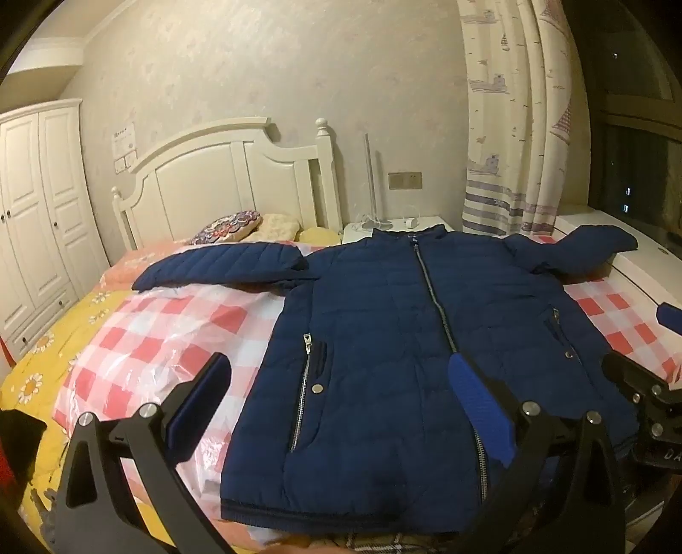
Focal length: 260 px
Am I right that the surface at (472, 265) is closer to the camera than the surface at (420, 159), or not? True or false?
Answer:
true
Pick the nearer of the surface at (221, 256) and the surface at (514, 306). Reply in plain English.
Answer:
The surface at (514, 306).
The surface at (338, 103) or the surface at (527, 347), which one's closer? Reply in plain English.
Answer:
The surface at (527, 347) is nearer.
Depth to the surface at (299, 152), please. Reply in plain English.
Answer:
The camera is 46.4 in from the surface at (299, 152).
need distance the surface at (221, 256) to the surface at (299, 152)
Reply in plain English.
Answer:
They're about 33.1 in apart.
